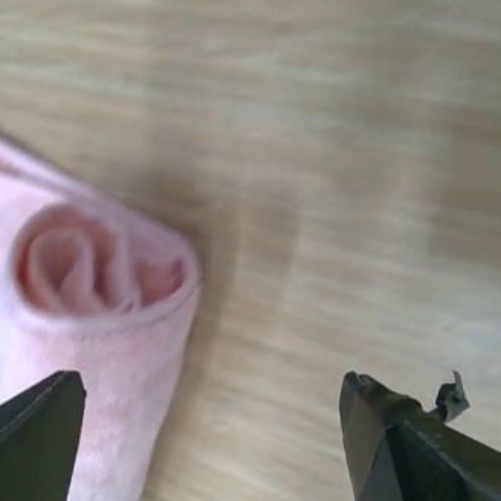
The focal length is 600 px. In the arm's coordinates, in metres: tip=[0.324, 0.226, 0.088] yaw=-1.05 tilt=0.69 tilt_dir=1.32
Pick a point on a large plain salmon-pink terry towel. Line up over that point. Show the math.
Large plain salmon-pink terry towel: at (16, 274)
Spot straight below the gripper: (322, 289)
Offset right in the picture ≈ -0.093 m
Offset up in the picture ≈ 0.004 m
Picture right, in the arm's axes = (cos(yaw), sin(yaw)) = (cos(-1.05), sin(-1.05)) = (0.498, -0.867)
Picture up, in the arm's axes = (-sin(yaw), cos(yaw)) = (0.867, 0.498)
Move = offset right · picture right + offset up · picture up = -0.093 · (0.498, -0.867) + 0.004 · (0.867, 0.498) = (-0.043, 0.083) m
Goal = tip + move = (0.324, 0.226) + (-0.043, 0.083) = (0.281, 0.309) m
Length of the move = √((-0.043)² + 0.083²) = 0.093 m
Lined up before the move (within 0.02 m)? 0.093 ≥ 0.02, so no
